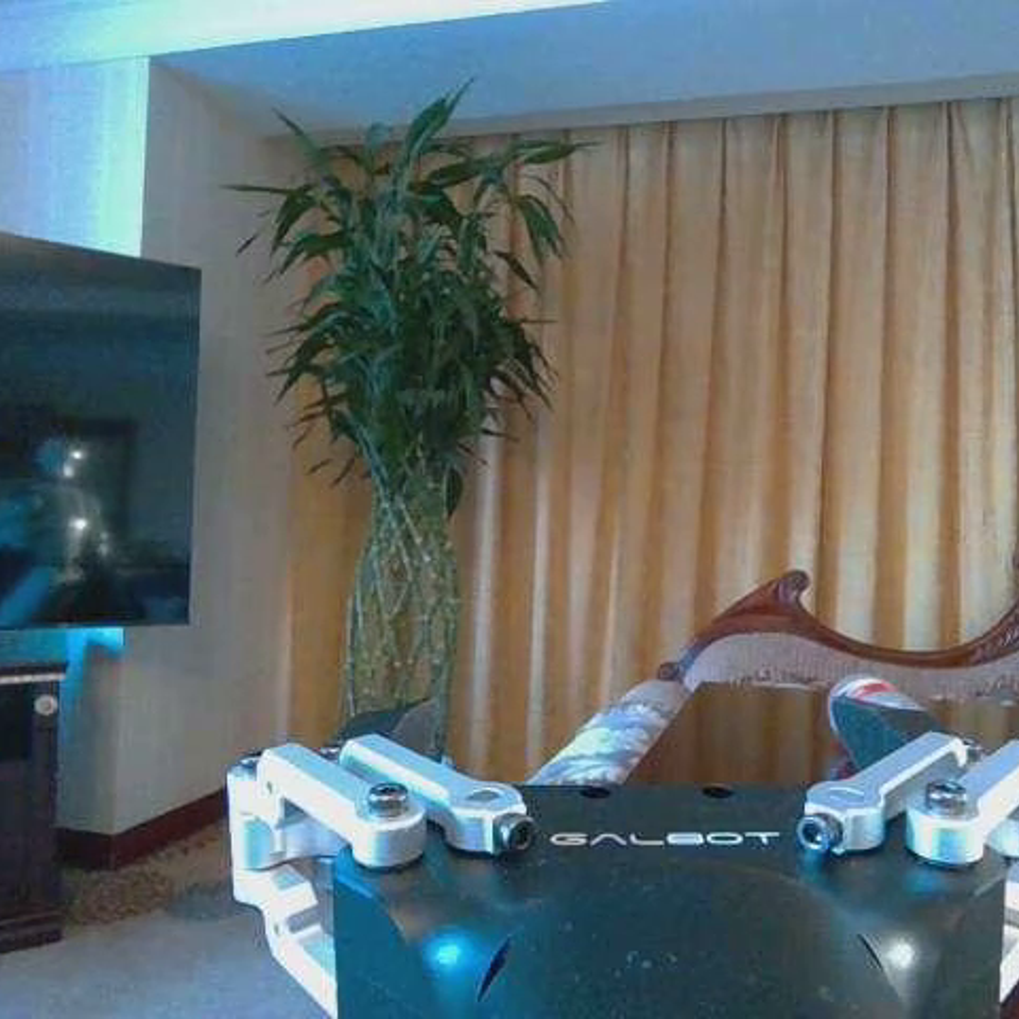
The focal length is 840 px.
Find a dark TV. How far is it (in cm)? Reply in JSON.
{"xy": [52, 349], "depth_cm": 200.5}
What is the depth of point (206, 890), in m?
2.188
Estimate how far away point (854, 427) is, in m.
2.604
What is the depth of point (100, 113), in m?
2.354
